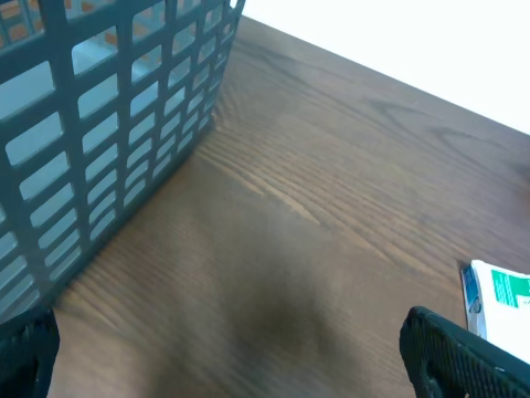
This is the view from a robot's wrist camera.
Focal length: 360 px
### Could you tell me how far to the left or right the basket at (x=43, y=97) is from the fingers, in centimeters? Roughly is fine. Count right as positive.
-7

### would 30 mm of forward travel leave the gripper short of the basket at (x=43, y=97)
Yes

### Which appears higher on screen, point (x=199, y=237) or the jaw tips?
Point (x=199, y=237)

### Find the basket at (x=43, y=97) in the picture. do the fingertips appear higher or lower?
Lower

